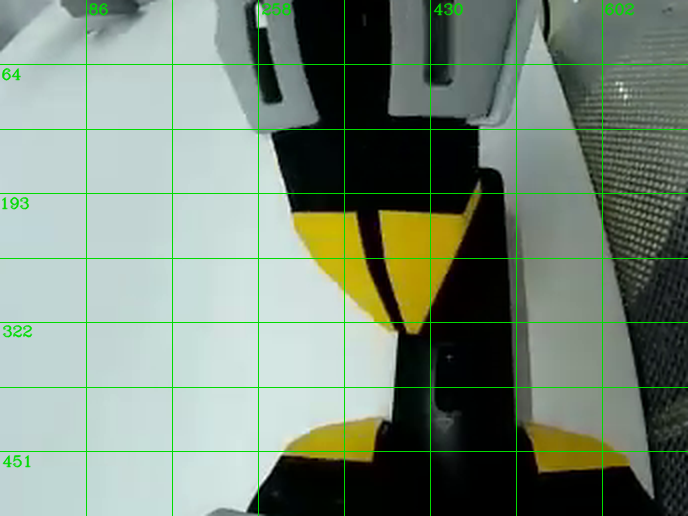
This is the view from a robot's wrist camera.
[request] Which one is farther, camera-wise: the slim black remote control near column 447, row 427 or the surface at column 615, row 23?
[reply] surface at column 615, row 23
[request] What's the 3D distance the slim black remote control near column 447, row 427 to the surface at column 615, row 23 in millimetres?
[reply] 241
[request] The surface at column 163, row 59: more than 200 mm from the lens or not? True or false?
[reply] true
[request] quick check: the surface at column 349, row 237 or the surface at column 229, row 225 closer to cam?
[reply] surface at column 349, row 237
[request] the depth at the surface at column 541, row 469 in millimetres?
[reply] 77
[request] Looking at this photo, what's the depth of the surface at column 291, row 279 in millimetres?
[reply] 179
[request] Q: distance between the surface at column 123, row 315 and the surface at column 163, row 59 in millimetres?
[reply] 246
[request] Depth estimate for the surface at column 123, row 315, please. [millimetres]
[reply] 189
